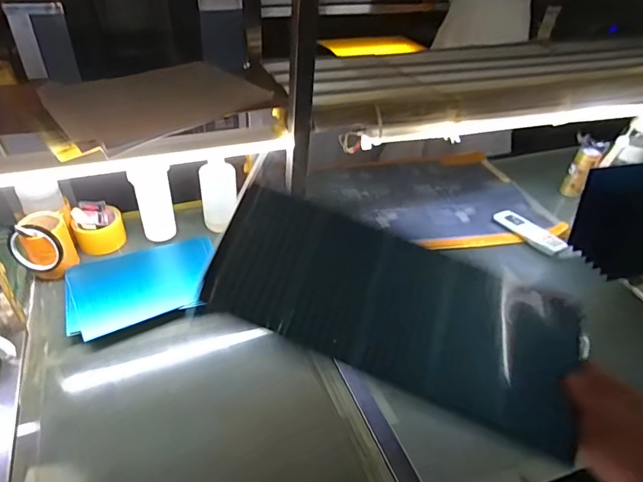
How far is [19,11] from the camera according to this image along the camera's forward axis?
1.249 meters

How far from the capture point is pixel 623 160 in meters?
1.190

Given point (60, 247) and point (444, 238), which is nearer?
point (60, 247)

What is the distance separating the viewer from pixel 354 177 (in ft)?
3.885

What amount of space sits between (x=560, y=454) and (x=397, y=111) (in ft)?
1.818

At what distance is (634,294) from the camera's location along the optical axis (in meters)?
0.937

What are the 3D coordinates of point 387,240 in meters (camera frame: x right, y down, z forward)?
(0.056, 0.000, 0.385)

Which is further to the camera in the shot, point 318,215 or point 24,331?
point 24,331

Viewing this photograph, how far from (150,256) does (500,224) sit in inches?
32.02

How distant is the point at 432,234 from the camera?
1.049 meters

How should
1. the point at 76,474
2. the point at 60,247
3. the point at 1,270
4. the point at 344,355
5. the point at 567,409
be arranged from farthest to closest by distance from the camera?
1. the point at 60,247
2. the point at 1,270
3. the point at 76,474
4. the point at 567,409
5. the point at 344,355

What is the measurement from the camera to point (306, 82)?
2.131ft

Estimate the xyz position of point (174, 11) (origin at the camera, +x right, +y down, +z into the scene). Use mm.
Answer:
(-837, -1290, 2444)

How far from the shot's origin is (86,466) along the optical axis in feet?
1.726

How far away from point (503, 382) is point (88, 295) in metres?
0.668

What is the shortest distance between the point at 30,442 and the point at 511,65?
1110 millimetres

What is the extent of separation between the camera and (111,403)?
1.942ft

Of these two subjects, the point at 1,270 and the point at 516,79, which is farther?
the point at 516,79

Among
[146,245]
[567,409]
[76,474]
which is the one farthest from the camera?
[146,245]

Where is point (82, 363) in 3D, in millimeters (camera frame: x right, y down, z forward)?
(-374, 191, 636)

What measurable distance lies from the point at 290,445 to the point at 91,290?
44.8 cm

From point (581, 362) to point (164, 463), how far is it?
1.616 ft

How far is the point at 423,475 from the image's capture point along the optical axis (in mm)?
562
